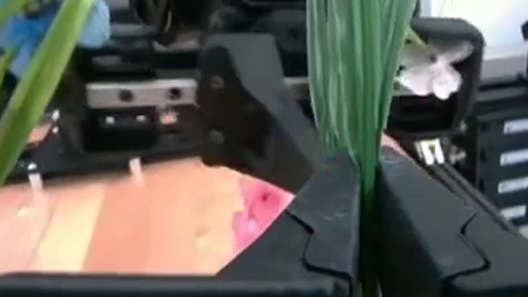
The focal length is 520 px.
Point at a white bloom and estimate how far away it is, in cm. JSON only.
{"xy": [427, 76], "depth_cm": 25.5}
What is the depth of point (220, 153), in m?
0.218
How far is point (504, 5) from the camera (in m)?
2.871
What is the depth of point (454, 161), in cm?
69.8
